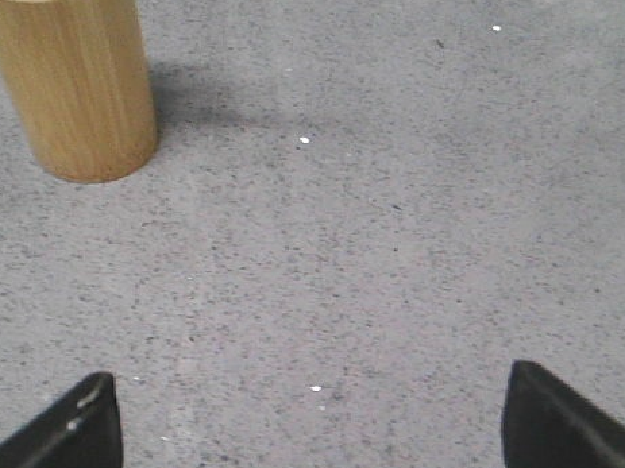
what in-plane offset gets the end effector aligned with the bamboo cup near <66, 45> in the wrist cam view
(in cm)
12.5 centimetres left and 4.3 centimetres up.
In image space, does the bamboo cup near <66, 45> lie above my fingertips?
Yes.
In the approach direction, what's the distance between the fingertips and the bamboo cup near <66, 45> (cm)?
Still 24.4 centimetres.
